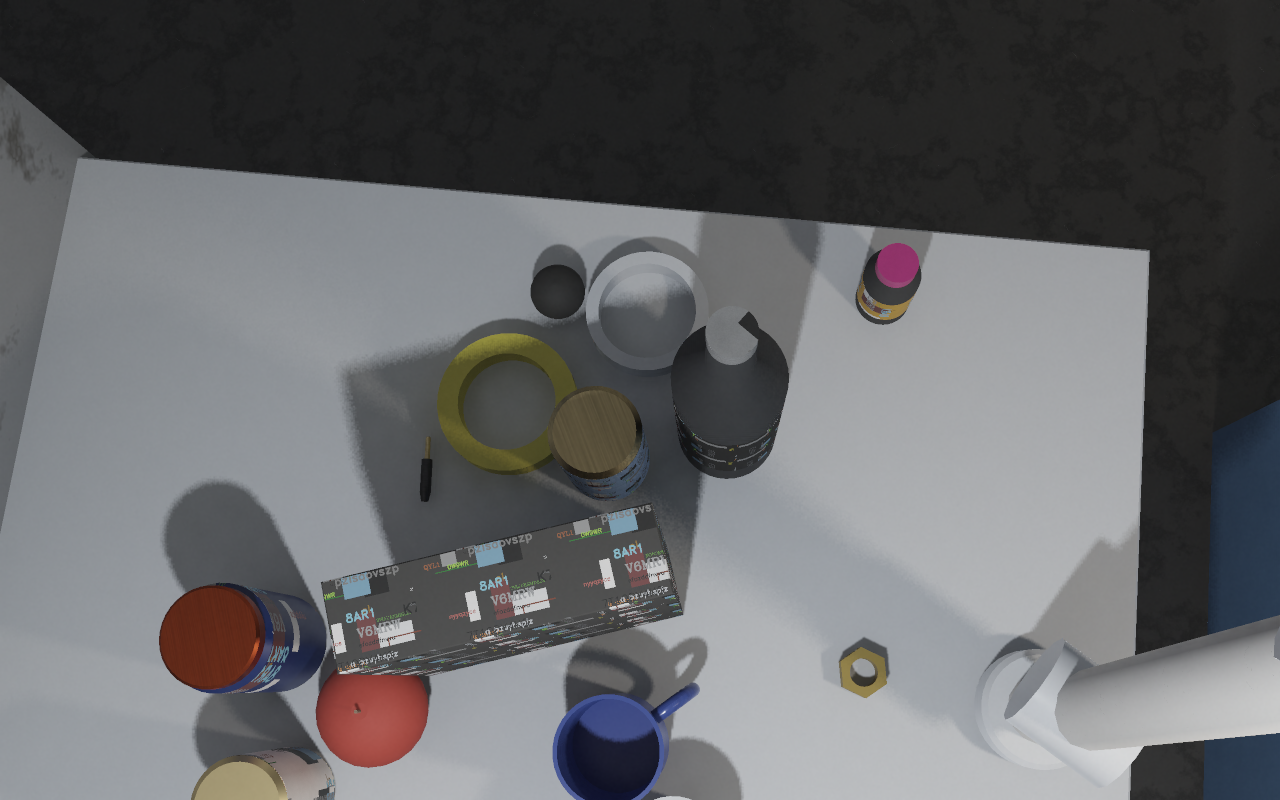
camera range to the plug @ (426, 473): 1035mm
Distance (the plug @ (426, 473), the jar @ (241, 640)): 214mm
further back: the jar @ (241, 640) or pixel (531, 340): pixel (531, 340)
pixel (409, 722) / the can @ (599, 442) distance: 243mm
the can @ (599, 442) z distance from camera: 917mm
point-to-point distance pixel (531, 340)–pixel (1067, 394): 417mm
